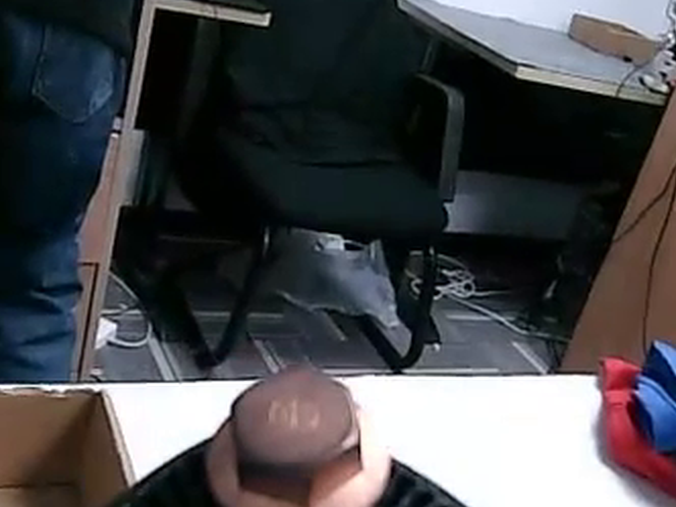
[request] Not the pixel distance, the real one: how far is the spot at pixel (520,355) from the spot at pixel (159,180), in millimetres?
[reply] Somewhere around 970 mm.
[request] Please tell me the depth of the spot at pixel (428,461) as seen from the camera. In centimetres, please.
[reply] About 54.0 cm from the camera.
